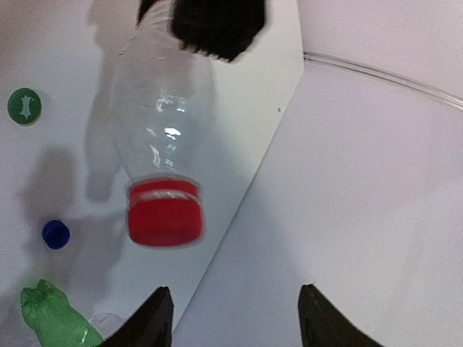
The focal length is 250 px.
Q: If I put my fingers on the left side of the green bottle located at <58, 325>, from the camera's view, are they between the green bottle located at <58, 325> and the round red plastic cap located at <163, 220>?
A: No
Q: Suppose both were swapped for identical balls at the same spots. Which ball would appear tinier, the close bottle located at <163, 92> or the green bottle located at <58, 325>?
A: The green bottle
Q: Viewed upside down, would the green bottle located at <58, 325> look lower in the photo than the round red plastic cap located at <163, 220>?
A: No
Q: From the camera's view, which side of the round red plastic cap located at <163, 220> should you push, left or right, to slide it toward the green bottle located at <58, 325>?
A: Right
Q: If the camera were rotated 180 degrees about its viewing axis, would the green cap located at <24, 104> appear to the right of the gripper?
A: Yes
